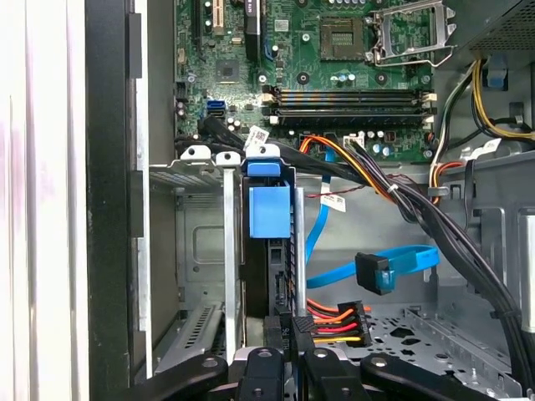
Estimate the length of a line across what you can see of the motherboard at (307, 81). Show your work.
True size ~ 24.2 cm
Edges: (175, 81), (431, 81)
Size in pixels = 431 - 175 = 256 px
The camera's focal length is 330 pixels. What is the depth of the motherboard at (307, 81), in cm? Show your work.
Distance from the camera = focal length * true size / size in pixels = 330 * 24.2 / 256 = 31.2 cm
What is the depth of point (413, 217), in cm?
25.7
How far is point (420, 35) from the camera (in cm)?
31.6
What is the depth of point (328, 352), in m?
0.118
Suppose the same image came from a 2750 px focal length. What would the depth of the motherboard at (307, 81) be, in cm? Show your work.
Distance from the camera = focal length * true size / size in pixels = 2750 * 24.2 / 256 = 260.0 cm
